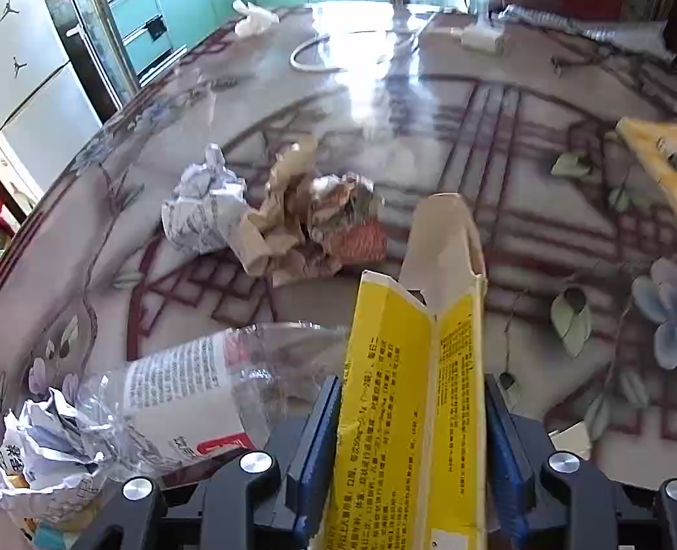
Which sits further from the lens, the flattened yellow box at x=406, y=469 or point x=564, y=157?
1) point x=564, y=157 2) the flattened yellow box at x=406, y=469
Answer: 1
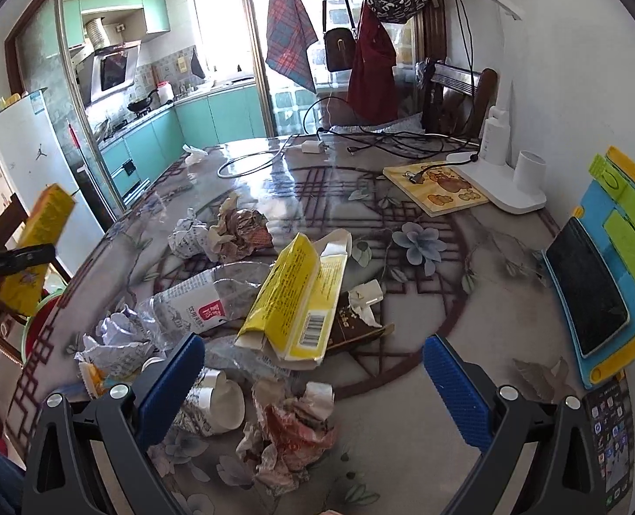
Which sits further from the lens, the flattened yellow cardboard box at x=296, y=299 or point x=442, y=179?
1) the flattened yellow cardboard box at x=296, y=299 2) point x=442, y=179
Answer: 2
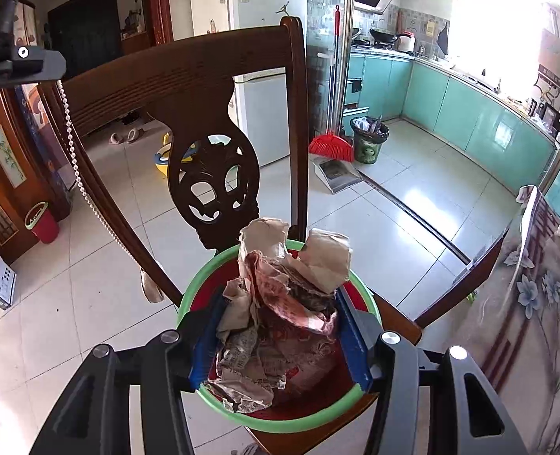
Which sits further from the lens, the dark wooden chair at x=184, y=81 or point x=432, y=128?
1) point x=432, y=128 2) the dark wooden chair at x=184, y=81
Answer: 1
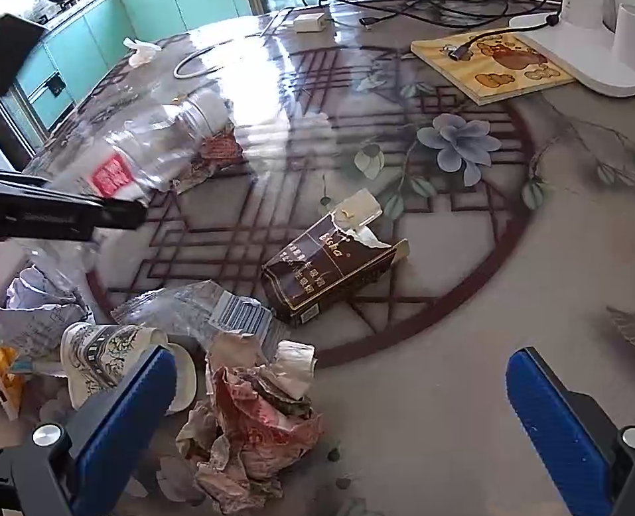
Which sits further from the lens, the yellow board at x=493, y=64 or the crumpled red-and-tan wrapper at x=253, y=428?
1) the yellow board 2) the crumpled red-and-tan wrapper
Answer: 1
